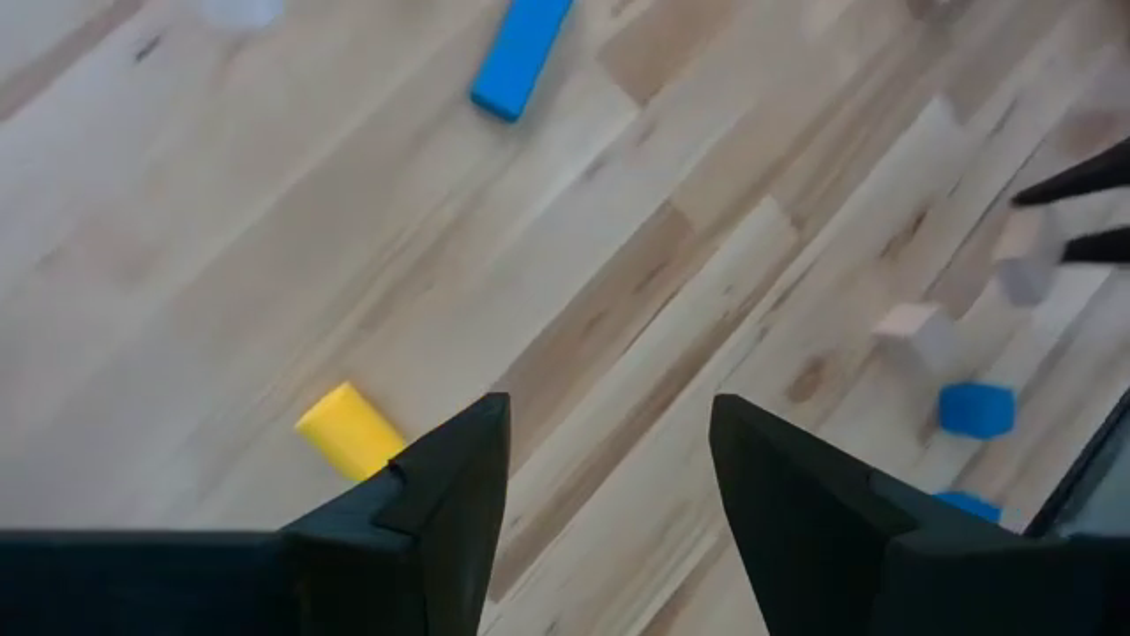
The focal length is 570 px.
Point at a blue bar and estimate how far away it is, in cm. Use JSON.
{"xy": [521, 52], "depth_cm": 27.4}
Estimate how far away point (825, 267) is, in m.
0.362
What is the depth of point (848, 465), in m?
0.077
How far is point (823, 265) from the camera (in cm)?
36.2
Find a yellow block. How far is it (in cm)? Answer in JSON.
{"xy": [354, 430], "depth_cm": 25.8}
